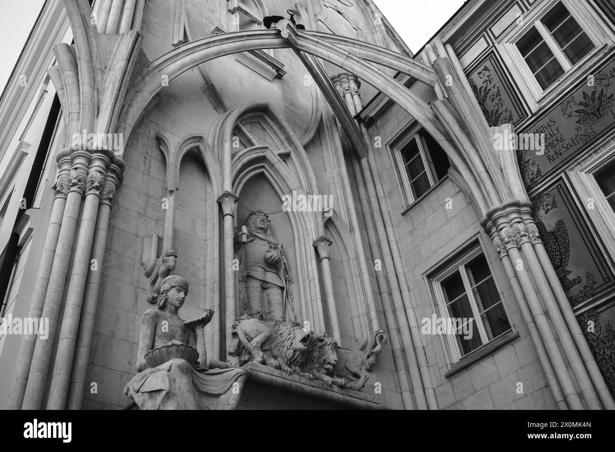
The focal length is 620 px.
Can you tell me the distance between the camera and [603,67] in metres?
9.59

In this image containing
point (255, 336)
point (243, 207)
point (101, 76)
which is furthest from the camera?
point (243, 207)

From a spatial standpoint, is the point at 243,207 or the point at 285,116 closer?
the point at 243,207

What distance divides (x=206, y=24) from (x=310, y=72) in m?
2.61

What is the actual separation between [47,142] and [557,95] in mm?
8683

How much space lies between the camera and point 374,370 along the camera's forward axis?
9828 millimetres

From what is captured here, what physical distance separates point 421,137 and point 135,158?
6.06 meters

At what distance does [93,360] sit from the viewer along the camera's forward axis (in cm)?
721

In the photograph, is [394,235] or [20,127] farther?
[20,127]

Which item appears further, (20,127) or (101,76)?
(20,127)

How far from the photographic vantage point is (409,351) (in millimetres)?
10320

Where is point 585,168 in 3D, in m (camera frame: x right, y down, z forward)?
(4.24, -0.88, 9.41)

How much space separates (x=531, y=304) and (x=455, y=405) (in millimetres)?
2007

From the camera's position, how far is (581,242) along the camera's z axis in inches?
354

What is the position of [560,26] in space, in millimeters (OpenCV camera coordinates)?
(4409, -3478, 10750)

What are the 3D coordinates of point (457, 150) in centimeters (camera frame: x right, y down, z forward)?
(269, -136, 1109)

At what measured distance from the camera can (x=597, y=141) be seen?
30.5 feet

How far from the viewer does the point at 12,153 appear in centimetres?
1377

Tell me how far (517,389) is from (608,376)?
1297 mm

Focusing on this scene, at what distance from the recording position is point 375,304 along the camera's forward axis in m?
10.8

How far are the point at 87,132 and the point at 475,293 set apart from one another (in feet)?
21.9

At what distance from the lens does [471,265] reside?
1082 cm

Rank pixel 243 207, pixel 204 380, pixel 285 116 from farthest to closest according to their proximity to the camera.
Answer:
1. pixel 285 116
2. pixel 243 207
3. pixel 204 380
